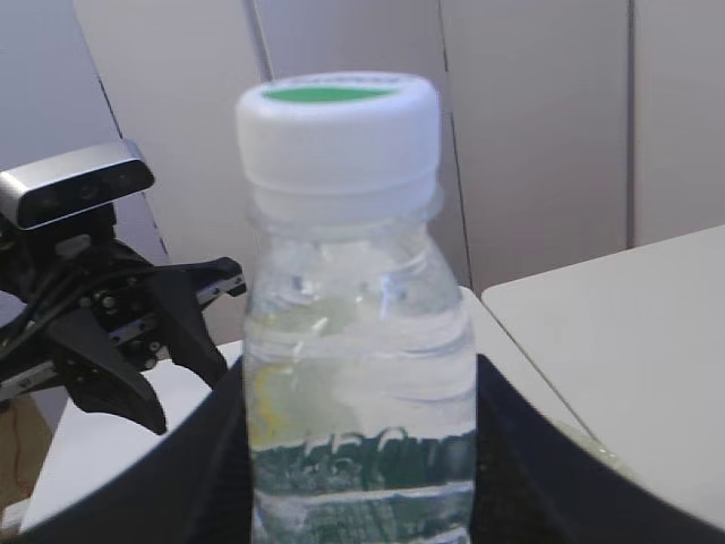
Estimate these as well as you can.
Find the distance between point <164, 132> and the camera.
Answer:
118.7 cm
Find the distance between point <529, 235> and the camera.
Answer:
144.3 cm
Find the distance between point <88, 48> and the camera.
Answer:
111.0 cm
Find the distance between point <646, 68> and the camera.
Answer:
122.0 cm
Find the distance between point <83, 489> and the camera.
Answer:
64.0 cm
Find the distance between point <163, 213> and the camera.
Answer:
126.2 cm
